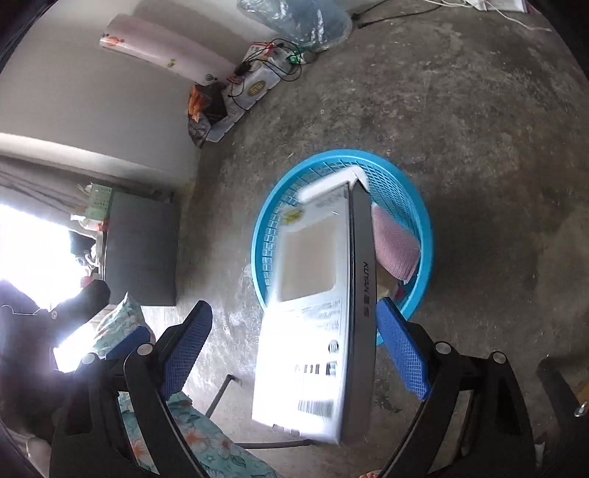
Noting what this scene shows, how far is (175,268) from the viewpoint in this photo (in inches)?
43.75

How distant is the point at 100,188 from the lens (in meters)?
0.831

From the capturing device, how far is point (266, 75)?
2.322 feet

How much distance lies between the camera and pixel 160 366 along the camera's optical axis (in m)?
0.065

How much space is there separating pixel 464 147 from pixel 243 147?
0.753 meters

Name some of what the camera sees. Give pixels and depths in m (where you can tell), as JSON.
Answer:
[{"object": "floral bedspread", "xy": [206, 441]}, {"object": "cable box", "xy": [316, 305]}, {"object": "dark cabinet", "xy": [141, 250], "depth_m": 0.969}]

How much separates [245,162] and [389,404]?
2.825 feet

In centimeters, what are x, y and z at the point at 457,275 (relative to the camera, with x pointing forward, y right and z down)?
(32.2, 29.0, 5.7)

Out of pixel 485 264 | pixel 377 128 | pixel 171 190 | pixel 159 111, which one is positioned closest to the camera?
pixel 485 264

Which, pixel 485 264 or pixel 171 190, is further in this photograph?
pixel 171 190

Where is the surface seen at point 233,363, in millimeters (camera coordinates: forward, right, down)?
(705, -208, 423)

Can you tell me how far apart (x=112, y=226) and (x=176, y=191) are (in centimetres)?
42.8

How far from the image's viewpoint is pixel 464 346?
28.6 centimetres

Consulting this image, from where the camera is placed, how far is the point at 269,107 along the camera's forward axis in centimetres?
76.0

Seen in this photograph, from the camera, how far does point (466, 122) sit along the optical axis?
316 mm

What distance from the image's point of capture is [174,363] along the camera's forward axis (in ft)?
0.234

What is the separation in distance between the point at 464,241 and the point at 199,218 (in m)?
0.994
